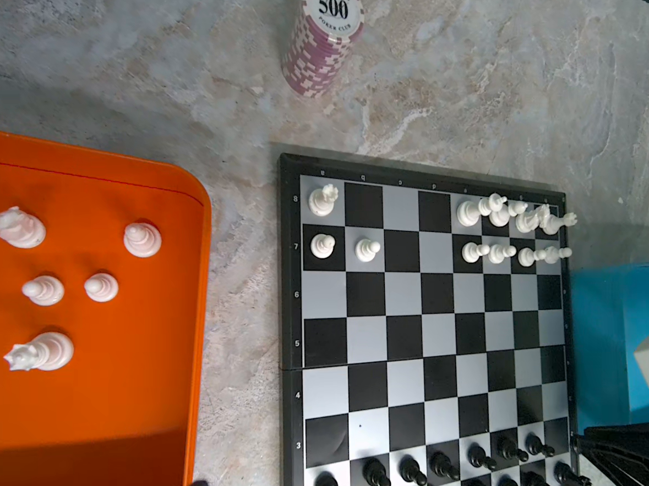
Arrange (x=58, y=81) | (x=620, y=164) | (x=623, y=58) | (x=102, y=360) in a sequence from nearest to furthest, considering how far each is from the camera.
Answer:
(x=102, y=360) → (x=58, y=81) → (x=620, y=164) → (x=623, y=58)

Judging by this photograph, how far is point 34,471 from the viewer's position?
22.3 centimetres

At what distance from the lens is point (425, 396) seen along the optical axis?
10.80 inches

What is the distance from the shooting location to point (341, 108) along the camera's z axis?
1.025 feet

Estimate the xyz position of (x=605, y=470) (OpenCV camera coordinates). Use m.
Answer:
(0.226, 0.171, 0.250)

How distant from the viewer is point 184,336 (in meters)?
0.253

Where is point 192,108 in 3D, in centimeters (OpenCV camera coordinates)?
(-8.6, -8.4, 28.3)

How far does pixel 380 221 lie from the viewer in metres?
0.288

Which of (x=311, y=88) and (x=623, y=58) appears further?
(x=623, y=58)

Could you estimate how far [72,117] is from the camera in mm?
263

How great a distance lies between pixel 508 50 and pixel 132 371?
0.418 m

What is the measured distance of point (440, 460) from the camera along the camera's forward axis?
0.263 meters

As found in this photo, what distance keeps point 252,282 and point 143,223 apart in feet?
0.242

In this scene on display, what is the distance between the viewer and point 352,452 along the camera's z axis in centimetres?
25.4

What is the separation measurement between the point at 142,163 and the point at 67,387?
13.0 centimetres

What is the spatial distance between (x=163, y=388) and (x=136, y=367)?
2.0 cm

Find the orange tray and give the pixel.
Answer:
(199, 233)
